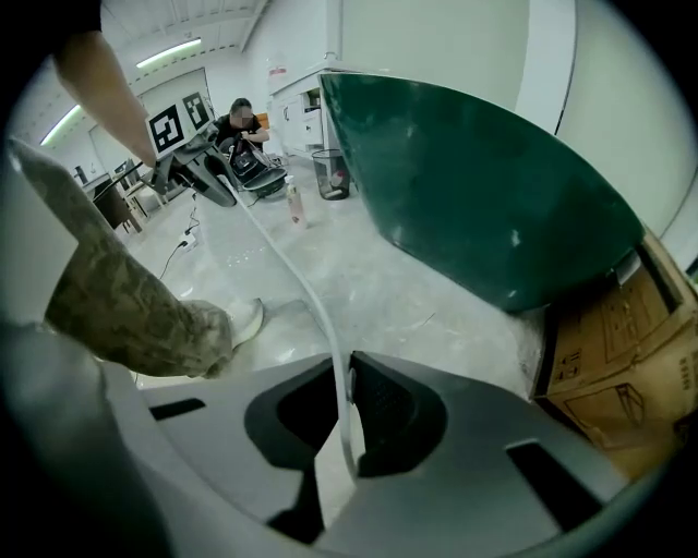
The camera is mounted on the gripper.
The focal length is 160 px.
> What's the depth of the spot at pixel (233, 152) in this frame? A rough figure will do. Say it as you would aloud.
Forty-five inches.
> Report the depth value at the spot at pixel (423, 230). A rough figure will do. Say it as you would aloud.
Twenty-four inches.
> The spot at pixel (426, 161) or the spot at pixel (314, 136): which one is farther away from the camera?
The spot at pixel (314, 136).
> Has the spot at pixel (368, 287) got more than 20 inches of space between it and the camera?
Yes.
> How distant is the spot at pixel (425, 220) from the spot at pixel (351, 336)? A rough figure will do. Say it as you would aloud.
Nineteen inches.
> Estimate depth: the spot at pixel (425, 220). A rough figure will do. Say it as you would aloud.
Twenty-two inches.
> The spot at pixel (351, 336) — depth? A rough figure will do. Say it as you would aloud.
Twenty-one inches.
